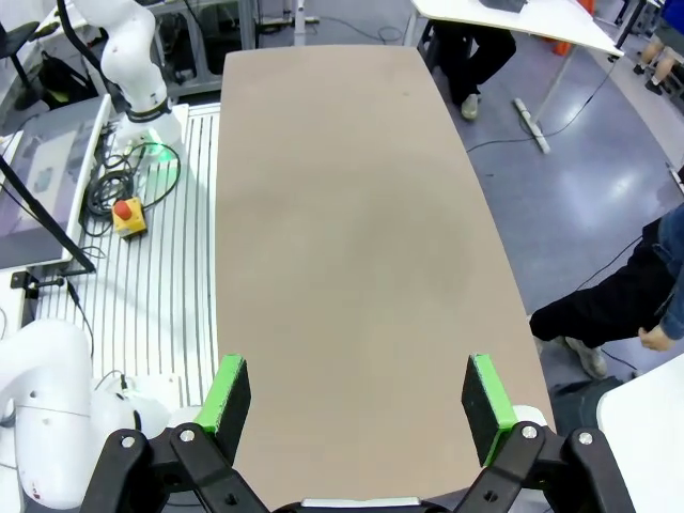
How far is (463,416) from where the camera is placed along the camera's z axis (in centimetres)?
63.2

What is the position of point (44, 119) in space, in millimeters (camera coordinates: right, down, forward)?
(-1037, -511, 984)

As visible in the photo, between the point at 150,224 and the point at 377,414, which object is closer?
the point at 377,414

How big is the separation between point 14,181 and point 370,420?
2.386 ft

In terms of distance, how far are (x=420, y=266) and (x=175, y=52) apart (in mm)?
2135

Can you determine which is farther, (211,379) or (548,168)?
(548,168)

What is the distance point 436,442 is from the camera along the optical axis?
60.8 cm

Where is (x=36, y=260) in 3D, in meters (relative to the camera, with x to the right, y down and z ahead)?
(-0.781, -0.016, 0.768)

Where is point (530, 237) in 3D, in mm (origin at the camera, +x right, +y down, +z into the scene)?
(998, -153, 1905)

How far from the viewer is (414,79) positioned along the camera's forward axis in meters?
1.019

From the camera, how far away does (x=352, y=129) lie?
0.902 meters

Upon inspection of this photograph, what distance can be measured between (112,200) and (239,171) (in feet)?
1.381

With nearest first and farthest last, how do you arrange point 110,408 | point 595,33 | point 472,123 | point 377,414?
point 110,408, point 377,414, point 595,33, point 472,123

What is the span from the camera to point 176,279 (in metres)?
0.850

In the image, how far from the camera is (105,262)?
2.790ft

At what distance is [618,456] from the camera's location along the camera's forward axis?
0.612 metres

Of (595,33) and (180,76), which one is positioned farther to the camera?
(180,76)

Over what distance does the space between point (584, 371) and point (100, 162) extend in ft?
7.130

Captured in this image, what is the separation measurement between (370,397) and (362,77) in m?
0.836

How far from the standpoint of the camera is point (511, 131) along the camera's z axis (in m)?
2.267

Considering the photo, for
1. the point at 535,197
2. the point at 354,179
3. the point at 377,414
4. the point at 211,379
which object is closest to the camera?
the point at 377,414

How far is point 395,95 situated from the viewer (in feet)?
3.205

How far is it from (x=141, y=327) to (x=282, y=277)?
1.211ft
